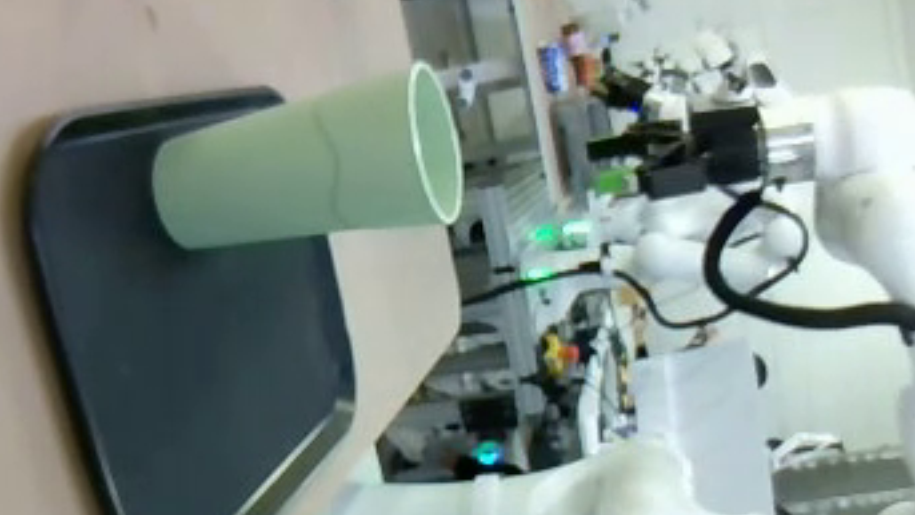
Sliding the black tray at (x=204, y=361) over to the mint cup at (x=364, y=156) would move it in the image in this vertical direction: up.
The horizontal direction the black tray at (x=204, y=361) must move in the image to reach the mint cup is right.
